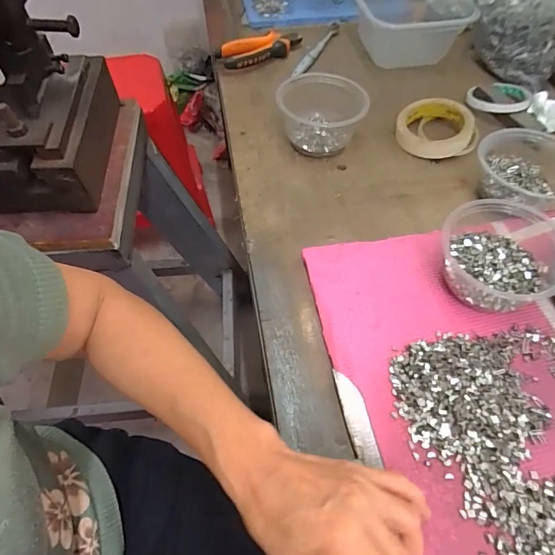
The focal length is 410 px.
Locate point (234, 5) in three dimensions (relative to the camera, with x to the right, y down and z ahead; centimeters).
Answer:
(-7.5, -49.2, 75.2)

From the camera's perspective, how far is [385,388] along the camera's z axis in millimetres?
357

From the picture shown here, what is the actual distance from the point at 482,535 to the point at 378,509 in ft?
0.35

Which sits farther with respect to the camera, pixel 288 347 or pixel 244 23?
pixel 244 23

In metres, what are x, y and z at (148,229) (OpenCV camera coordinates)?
(-0.389, -0.143, 1.260)

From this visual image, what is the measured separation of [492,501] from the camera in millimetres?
303

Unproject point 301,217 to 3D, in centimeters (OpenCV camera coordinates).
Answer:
(3.0, -7.1, 48.9)

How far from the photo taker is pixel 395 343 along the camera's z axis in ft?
1.25

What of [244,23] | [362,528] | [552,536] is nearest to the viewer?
[362,528]

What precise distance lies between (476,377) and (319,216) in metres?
0.25

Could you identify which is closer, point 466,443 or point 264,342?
point 466,443

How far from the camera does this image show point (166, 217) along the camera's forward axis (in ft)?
2.90

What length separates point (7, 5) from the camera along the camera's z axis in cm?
43.3

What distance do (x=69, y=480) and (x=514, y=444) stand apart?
40.7cm

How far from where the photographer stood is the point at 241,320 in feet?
4.01

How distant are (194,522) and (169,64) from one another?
61.72 inches

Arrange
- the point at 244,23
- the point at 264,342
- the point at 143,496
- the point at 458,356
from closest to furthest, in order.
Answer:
1. the point at 458,356
2. the point at 264,342
3. the point at 143,496
4. the point at 244,23

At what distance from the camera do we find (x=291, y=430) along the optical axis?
350 mm

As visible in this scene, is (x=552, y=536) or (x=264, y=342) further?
(x=264, y=342)

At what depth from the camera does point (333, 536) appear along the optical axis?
9.09 inches

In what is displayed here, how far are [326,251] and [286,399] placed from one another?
166 millimetres

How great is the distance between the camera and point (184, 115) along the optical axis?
1591 millimetres

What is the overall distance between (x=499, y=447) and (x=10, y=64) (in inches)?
24.53
